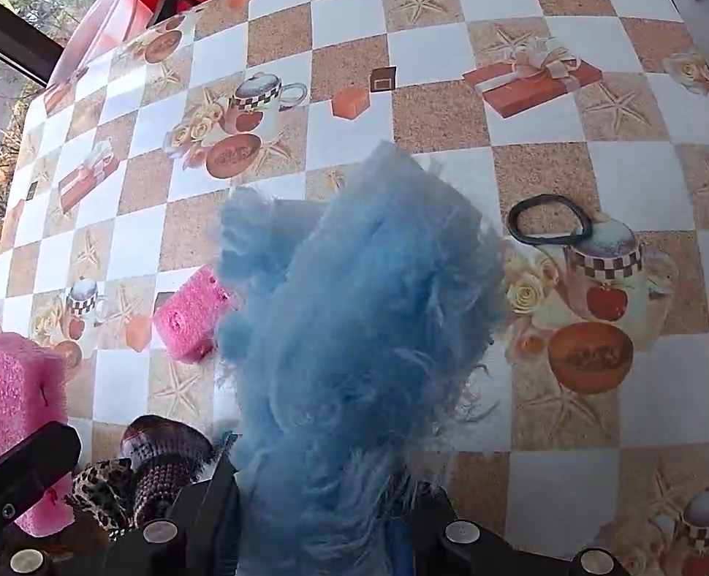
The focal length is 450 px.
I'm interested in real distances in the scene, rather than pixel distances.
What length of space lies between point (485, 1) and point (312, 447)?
374mm

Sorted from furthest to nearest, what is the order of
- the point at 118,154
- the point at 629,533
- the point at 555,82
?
the point at 118,154 > the point at 555,82 > the point at 629,533

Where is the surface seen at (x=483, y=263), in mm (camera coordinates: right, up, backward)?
(24, 5, -83)

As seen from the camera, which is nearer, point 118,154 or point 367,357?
point 367,357

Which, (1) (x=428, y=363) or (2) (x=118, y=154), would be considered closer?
(1) (x=428, y=363)

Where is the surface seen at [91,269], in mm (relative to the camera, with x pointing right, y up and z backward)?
(-249, 23, -377)

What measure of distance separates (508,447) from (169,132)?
1.261 ft

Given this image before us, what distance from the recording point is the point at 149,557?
0.06 metres

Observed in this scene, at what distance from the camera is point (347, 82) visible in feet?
1.09

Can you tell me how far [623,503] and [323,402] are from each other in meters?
0.22

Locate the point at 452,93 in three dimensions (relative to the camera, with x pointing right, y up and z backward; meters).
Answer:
(0.073, 0.142, -0.302)

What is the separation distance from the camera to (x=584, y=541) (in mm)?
203

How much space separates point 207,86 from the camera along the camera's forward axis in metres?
0.38

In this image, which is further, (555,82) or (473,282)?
(555,82)

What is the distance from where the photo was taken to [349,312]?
85 millimetres

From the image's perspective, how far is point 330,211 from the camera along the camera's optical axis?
95 mm

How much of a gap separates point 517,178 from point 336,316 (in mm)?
228

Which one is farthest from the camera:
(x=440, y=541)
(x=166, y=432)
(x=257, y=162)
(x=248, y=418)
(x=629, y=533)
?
(x=257, y=162)

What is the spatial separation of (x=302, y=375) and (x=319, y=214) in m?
0.04

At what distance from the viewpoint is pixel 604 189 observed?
0.25 meters

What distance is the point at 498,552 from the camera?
0.07m

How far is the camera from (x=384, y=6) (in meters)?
0.34
